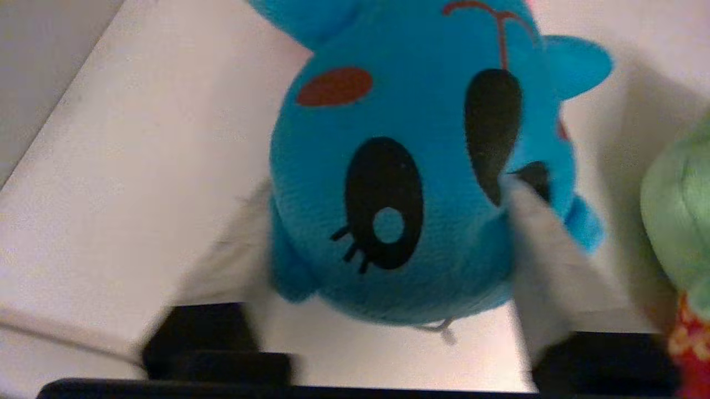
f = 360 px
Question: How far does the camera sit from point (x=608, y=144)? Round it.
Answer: 0.20 m

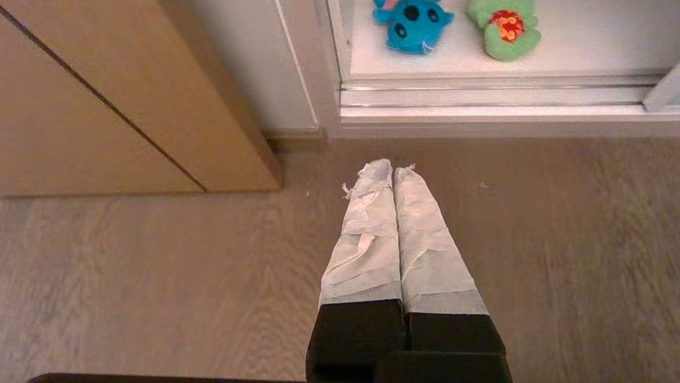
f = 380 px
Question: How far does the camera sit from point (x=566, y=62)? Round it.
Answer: 0.71 m

